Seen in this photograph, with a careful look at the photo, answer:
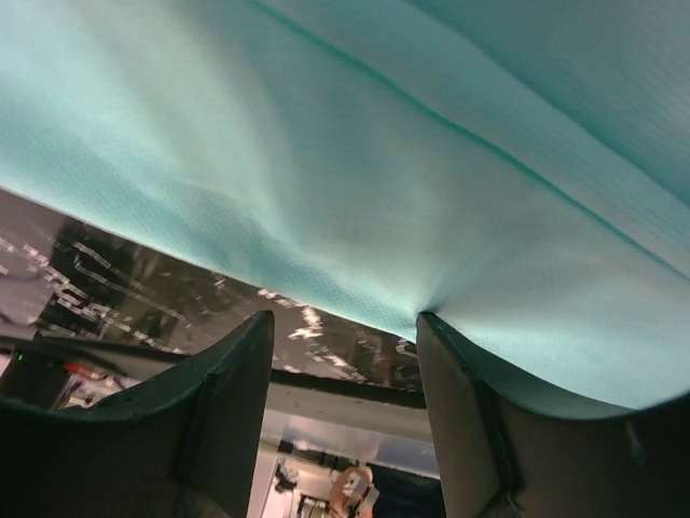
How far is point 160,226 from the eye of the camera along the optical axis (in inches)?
5.46

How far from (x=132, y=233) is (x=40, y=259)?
9.6 cm

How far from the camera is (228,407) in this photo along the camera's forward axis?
0.093 metres

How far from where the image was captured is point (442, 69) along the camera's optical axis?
0.071 m

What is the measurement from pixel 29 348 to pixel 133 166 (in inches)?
18.29

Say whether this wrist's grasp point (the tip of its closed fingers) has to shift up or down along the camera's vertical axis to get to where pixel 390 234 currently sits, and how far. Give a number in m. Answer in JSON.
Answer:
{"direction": "up", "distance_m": 0.027}

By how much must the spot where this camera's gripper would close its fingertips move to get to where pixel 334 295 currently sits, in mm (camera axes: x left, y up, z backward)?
(3, 8, -1)

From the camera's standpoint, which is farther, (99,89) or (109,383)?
(109,383)

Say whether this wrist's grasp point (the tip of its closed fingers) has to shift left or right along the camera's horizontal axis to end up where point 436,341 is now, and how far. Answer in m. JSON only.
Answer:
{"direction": "right", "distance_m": 0.026}

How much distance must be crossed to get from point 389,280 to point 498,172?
5.6 cm

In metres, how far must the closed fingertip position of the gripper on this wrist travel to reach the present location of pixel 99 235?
0.099

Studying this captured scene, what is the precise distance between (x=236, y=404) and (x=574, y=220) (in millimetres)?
88

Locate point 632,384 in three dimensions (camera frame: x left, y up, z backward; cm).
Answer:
(-10.2, -4.4, -15.1)

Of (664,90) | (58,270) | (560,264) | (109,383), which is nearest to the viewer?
(664,90)

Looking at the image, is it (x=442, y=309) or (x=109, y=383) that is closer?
(x=442, y=309)

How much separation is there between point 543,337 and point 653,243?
0.055m

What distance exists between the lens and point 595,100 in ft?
0.224

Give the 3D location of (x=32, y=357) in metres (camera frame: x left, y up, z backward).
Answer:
(0.349, -0.104, -0.461)

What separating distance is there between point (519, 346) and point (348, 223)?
8.0 cm

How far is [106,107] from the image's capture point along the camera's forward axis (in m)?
0.098

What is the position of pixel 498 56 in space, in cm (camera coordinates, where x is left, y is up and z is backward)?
(-2.4, 3.3, -6.7)

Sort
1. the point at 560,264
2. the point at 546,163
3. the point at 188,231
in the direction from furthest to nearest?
the point at 188,231 > the point at 560,264 > the point at 546,163

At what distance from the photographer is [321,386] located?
31.0 centimetres

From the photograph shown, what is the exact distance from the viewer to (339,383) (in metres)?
0.304

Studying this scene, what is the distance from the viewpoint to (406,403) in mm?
286

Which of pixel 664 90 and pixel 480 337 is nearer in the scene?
pixel 664 90

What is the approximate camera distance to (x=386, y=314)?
154 mm
